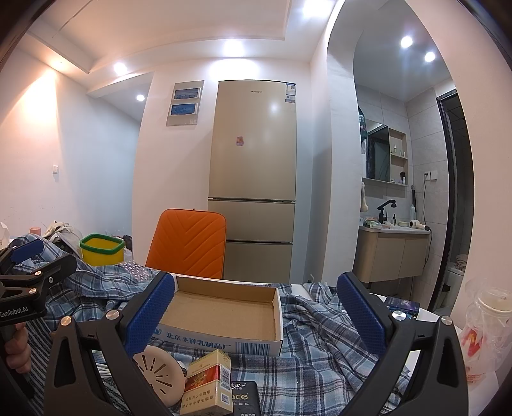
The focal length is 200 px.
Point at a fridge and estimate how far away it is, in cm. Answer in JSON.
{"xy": [253, 159], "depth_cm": 111.9}
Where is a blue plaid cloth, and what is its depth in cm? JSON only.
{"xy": [324, 363], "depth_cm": 21.6}
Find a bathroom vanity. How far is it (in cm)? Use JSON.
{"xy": [393, 253], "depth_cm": 121.8}
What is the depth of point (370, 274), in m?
1.241
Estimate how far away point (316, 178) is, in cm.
152.4
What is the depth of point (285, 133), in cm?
111.1
